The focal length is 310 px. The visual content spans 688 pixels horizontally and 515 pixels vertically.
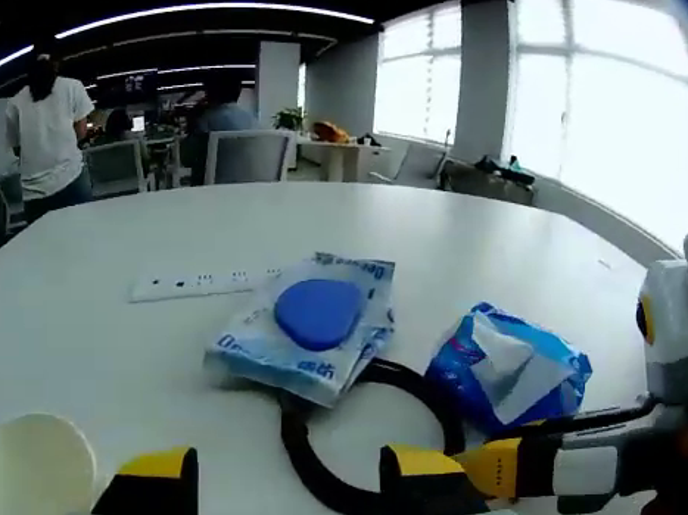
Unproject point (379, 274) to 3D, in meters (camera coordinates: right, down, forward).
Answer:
(0.042, 0.019, 0.365)

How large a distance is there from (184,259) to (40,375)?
257 mm

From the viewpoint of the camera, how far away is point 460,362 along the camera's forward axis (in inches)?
8.59

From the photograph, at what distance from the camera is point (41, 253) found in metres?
0.376

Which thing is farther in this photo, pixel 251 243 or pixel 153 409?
pixel 251 243

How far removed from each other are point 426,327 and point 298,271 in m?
0.157

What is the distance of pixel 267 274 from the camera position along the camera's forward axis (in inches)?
15.01

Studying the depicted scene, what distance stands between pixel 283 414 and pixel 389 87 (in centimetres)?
512.1

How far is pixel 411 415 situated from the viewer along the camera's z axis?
0.688 feet

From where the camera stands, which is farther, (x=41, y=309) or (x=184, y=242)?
(x=184, y=242)

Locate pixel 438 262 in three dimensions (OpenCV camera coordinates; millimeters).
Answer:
(155, 5, 494)

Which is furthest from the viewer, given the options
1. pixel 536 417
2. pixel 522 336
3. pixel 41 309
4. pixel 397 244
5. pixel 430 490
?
pixel 397 244

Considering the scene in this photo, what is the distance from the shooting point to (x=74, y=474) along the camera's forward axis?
0.060 metres

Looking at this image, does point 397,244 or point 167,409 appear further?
point 397,244

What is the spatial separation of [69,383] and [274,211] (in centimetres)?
51.6

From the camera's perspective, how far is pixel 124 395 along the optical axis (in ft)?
0.589

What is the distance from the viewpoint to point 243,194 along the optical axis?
75.9 cm

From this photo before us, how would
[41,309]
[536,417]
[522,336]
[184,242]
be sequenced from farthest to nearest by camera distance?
1. [184,242]
2. [41,309]
3. [522,336]
4. [536,417]

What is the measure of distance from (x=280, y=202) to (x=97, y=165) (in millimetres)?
1941

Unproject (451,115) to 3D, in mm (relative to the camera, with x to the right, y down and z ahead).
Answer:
(1363, -1779, 3412)

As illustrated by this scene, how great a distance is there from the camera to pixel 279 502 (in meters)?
0.136

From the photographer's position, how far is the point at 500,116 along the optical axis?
105.70 inches

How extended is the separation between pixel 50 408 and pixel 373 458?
0.848 ft
